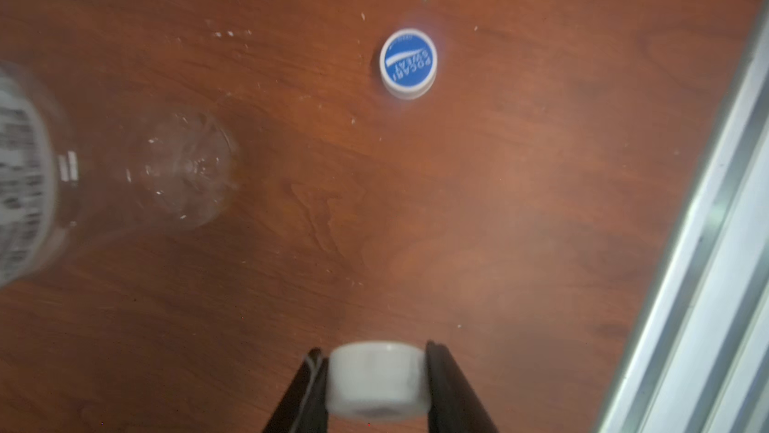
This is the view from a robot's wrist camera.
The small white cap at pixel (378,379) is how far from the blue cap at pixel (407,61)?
5.5 in
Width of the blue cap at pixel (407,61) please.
1.3 in
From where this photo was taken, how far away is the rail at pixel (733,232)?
6.5 in
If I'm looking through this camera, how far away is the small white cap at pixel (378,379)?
3.1 in
